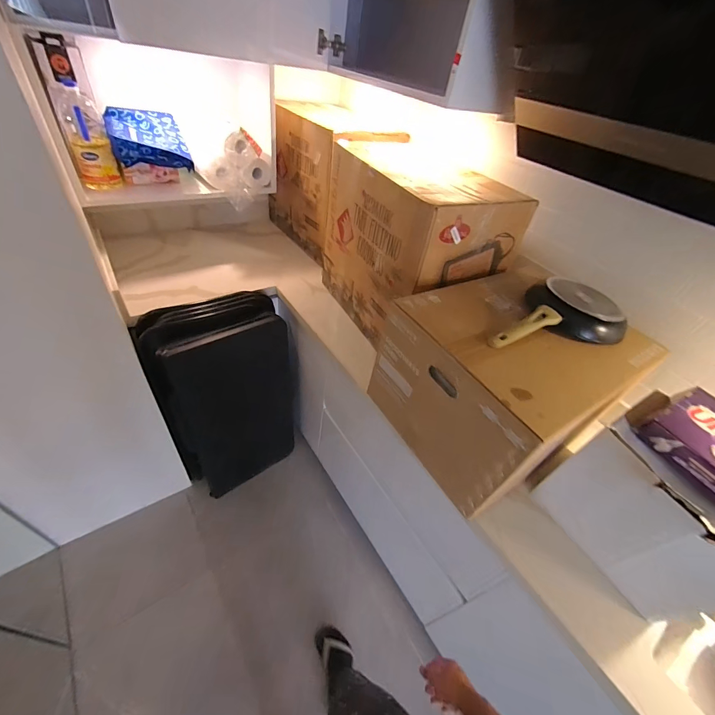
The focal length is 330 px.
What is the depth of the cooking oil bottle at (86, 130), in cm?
109.2
